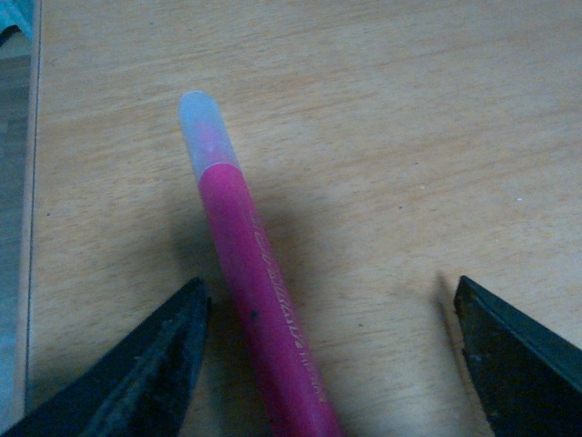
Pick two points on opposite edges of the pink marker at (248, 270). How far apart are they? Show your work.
True span ≈ 1.5 cm
Endpoints: (225, 279), (275, 260)
Apparent span = √((275 − 225)² + (279 − 260)²) = 53 px
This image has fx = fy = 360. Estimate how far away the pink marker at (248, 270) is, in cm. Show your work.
Distance = focal length × true span / apparent span = 360 × 1.5 / 53 = 10.2 cm
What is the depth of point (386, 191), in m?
0.131
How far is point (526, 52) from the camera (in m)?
0.172
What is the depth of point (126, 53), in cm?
16.9
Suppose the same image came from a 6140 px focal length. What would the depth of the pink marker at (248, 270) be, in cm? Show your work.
Distance = focal length × true span / apparent span = 6140 × 1.5 / 53 = 173.8 cm
